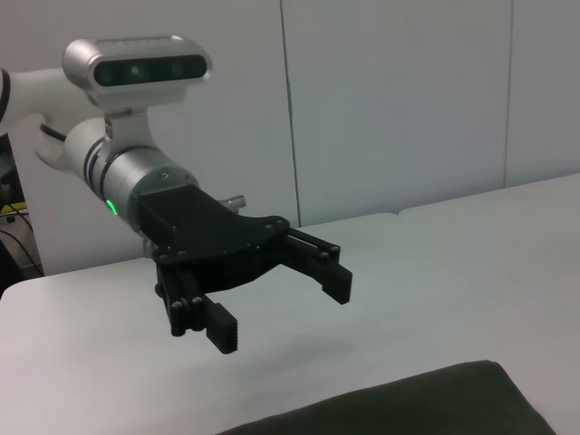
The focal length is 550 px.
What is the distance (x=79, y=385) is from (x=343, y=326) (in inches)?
10.41

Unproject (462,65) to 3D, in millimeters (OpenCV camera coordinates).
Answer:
(273, -251, 902)

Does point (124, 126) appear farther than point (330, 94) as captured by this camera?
No

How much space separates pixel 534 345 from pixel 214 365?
30.1cm

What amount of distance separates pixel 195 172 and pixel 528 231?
0.491m

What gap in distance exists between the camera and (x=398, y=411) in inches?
17.25

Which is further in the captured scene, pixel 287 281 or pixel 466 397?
pixel 287 281

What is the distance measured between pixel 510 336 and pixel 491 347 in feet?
0.092

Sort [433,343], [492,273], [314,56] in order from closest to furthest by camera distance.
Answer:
1. [433,343]
2. [492,273]
3. [314,56]

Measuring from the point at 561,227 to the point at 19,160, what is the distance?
2.493 feet

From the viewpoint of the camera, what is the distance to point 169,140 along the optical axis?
0.801 meters

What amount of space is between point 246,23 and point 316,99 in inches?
5.99

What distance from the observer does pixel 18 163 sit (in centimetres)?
76.1

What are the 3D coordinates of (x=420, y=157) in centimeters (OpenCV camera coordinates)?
(21.2, -10.5, 93.3)

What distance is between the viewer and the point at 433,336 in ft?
1.783

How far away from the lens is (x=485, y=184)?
989 millimetres

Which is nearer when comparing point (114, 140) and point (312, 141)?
point (114, 140)

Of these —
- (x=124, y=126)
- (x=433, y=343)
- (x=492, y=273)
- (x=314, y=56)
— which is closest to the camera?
(x=124, y=126)

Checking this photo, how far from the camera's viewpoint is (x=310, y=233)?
0.853m

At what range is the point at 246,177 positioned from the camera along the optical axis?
85.6 centimetres

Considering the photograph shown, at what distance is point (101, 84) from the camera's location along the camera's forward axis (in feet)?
1.196

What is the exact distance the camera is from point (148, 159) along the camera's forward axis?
1.371ft

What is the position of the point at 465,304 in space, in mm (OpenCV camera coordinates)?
(185, 92, 600)
